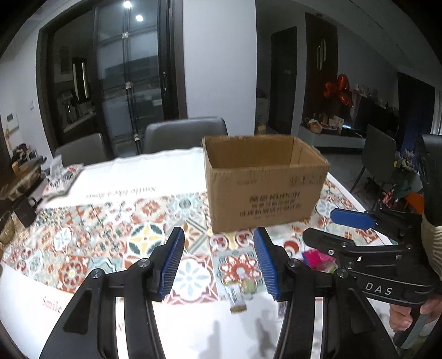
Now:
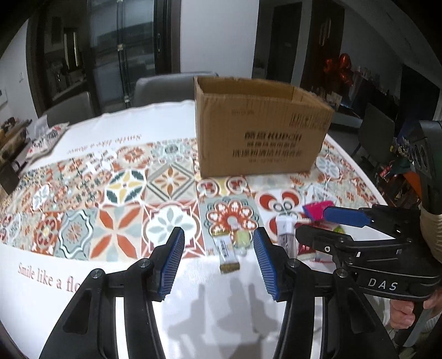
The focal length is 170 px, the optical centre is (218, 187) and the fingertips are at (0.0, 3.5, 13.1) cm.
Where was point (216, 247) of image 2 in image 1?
[227, 294]
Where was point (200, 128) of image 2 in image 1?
[211, 196]
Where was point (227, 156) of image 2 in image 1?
[235, 216]
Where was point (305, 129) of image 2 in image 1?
[303, 186]
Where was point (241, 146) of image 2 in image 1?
[246, 208]
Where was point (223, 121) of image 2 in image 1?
[230, 191]
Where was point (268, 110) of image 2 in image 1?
[269, 177]
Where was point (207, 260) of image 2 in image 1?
[220, 303]
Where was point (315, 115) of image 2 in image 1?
[311, 173]
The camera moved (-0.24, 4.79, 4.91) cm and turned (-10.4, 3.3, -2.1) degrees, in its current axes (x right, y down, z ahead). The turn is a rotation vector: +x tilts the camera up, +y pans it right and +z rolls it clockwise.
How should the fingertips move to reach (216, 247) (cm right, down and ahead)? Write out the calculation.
In image 1: (227, 294)
Lens distortion: too large to triangulate
Depth by eye ≈ 22.0 cm
Right of the camera ≈ -0.4 cm
Down from the camera ≈ 8.0 cm
Offset = (right, down, depth) − fingertips = (-0.4, 8.0, 22.0) − (0.0, 3.5, 13.1) = (-0.4, 4.5, 8.9) cm
If I closed now, would that point be between the fingertips? no
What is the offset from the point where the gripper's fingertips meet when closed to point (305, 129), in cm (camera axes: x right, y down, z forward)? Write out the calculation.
In image 1: (303, 186)
Lens distortion: too large to triangulate
Depth by eye ≈ 24.7 cm
Right of the camera ≈ 14.5 cm
Down from the camera ≈ -9.7 cm
Offset = (right, down, depth) − fingertips = (14.5, -9.7, 24.7) − (0.0, 3.5, 13.1) = (14.5, -13.2, 11.6) cm
If I closed now, would that point be between the fingertips? no
